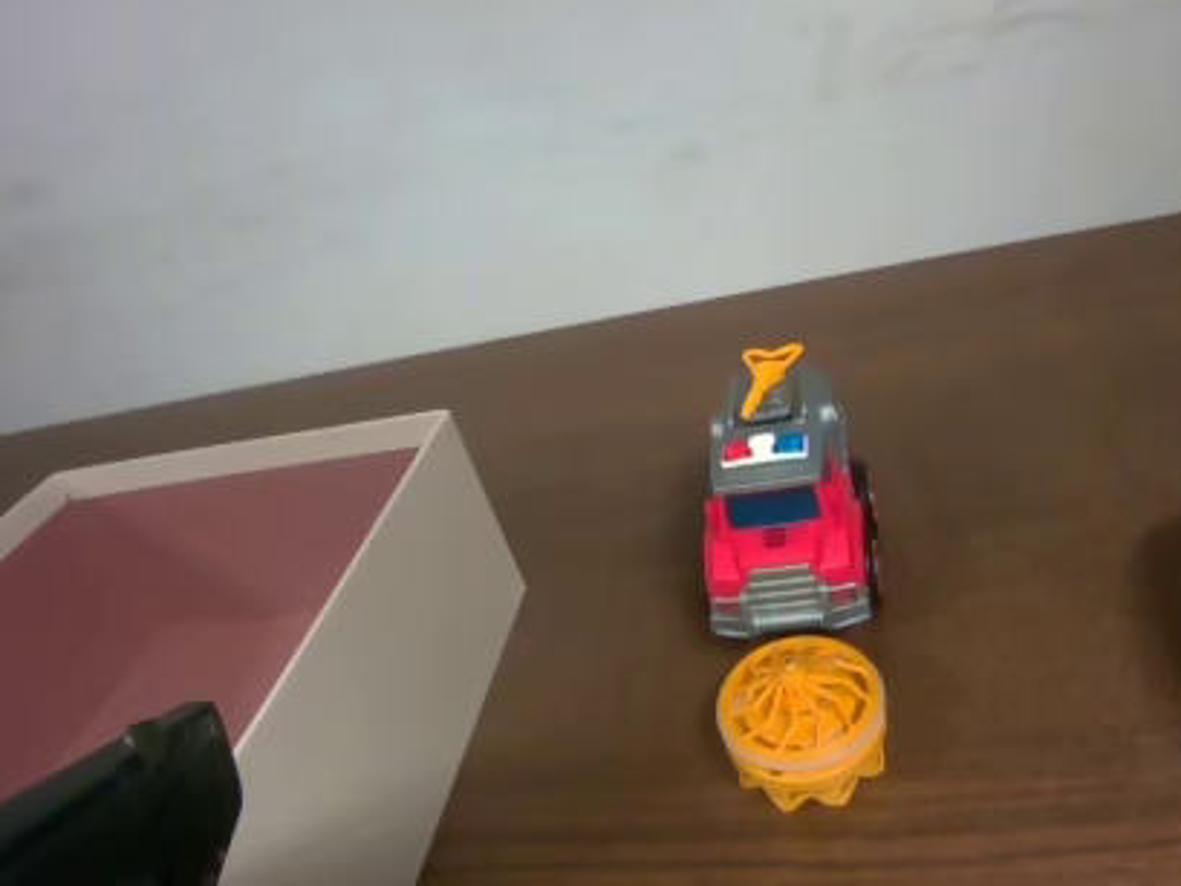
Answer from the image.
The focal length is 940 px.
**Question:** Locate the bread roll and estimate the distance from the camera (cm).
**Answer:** I can't tell, because I don't see any bread roll.

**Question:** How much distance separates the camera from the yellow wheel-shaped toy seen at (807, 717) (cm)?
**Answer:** Somewhere near 27.9 centimeters.

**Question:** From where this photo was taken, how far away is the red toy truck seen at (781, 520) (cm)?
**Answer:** Somewhere near 32.5 centimeters.

